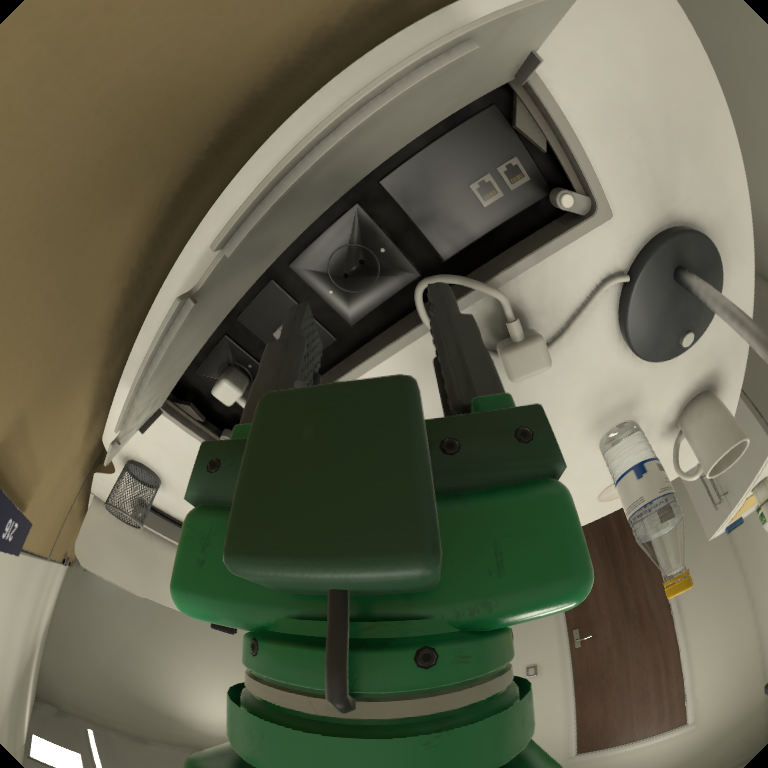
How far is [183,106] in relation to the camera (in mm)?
89

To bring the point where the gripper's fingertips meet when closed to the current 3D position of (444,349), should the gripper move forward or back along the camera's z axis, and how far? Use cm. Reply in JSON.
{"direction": "back", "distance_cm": 4.6}

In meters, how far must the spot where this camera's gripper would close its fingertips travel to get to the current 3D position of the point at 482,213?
0.15

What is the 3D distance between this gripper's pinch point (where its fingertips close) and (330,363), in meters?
0.18

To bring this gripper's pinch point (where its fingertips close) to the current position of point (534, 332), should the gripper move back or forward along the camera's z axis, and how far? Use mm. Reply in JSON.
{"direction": "forward", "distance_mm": 57}

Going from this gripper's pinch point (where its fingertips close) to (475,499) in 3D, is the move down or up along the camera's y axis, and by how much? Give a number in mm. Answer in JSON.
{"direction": "down", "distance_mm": 57}

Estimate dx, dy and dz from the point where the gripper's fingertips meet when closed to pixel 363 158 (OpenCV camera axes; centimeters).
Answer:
(-0.4, -8.0, -2.2)

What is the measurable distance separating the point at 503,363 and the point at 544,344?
0.110 ft

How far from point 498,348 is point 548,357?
39 mm

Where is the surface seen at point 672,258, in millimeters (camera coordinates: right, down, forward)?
(232, -101, 165)

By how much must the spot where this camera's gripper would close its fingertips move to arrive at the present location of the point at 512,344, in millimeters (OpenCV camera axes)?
(98, 6, 57)

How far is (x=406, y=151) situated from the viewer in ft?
0.64

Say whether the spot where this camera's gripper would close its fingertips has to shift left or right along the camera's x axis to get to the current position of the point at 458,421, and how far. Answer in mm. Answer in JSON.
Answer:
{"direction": "right", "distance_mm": 24}

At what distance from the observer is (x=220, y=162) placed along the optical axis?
0.19m

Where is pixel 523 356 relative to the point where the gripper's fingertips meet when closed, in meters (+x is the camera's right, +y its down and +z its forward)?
(0.105, 0.014, 0.055)

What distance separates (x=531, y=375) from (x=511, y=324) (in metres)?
0.04

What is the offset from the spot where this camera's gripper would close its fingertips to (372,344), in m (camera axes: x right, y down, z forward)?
(-0.004, -0.001, 0.125)

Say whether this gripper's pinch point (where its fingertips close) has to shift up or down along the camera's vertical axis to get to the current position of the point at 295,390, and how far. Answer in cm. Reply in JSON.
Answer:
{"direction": "down", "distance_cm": 3.5}

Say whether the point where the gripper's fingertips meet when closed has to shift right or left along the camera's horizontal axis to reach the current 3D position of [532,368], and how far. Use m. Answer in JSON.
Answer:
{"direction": "right", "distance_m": 0.113}

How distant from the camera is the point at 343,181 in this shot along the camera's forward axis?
0.492 feet
